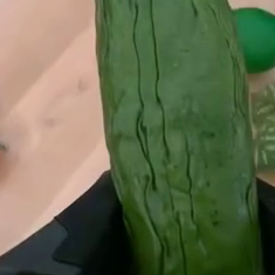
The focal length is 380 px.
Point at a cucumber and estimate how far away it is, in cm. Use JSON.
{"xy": [175, 104], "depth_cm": 8.0}
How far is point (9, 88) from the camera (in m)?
0.40
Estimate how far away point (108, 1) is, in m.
0.09
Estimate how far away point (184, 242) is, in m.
0.07
